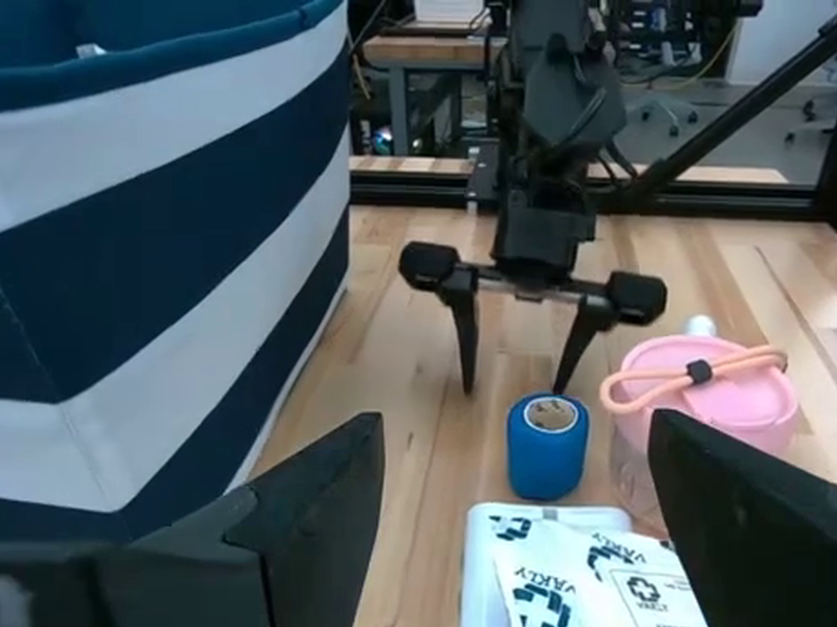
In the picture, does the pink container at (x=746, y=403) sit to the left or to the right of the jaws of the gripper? right
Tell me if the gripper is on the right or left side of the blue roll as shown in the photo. left
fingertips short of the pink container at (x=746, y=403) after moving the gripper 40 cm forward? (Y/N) N
